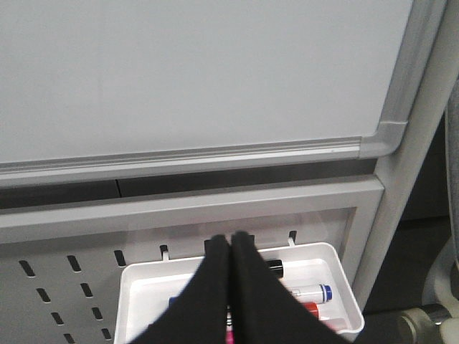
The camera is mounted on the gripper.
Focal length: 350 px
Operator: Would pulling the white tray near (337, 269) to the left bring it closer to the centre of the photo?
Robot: yes
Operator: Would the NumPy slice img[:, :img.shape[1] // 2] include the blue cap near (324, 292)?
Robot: no
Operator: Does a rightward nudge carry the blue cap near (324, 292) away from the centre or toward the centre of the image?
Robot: away from the centre
